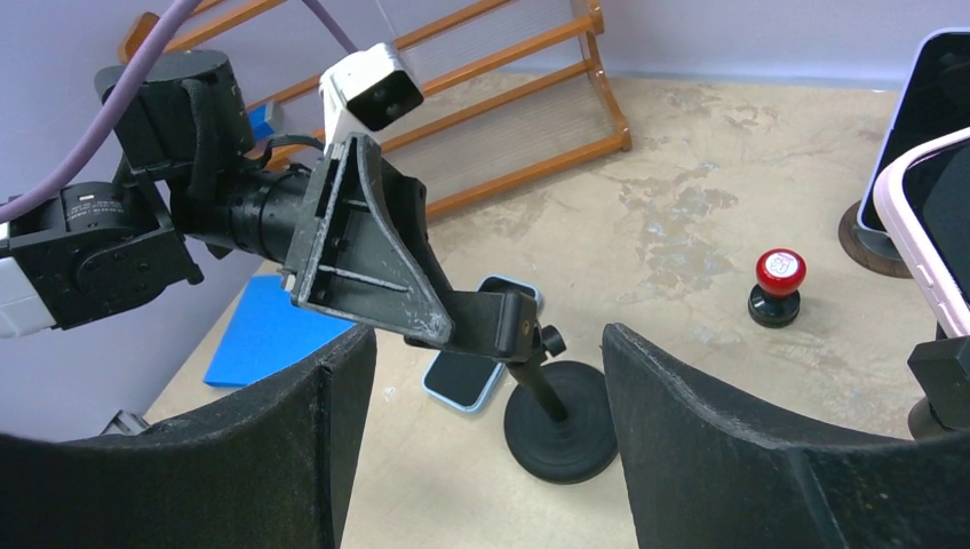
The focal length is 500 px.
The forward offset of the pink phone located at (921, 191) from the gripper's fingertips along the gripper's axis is 2.8 cm.
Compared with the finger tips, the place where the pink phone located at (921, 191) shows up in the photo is higher.
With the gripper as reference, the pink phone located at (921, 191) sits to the right.
